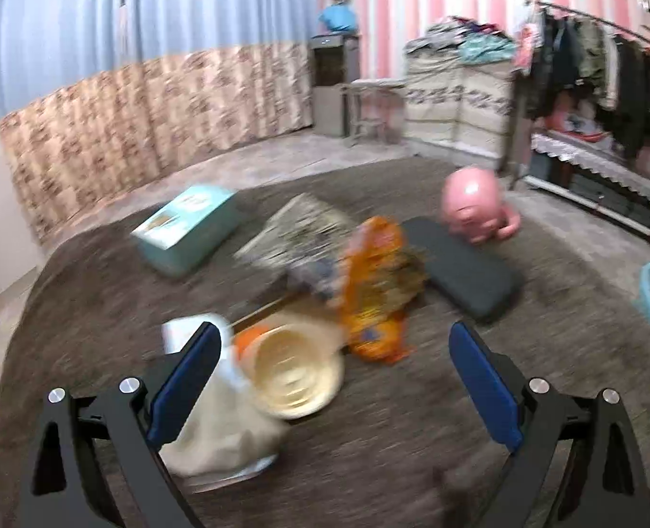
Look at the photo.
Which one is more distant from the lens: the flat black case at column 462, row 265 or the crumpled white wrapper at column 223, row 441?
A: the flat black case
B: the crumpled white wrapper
A
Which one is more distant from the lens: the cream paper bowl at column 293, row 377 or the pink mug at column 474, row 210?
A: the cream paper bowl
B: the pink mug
B
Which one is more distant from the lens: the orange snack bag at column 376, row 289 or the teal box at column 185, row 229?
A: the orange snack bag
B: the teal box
B
